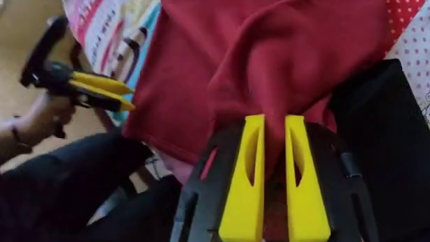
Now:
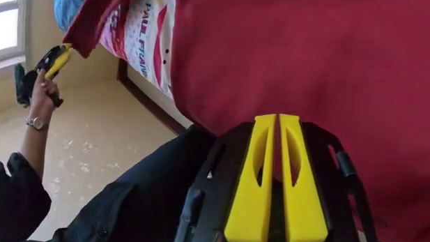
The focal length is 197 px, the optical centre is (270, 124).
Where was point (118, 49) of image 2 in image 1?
[80, 35]
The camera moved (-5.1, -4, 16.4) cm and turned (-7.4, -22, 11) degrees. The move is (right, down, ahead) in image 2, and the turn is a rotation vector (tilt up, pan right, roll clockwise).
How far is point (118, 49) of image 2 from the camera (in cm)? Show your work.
Match in image 1: (80, 35)
Lens distortion: too large to triangulate
Depth by eye ≈ 42.0 cm
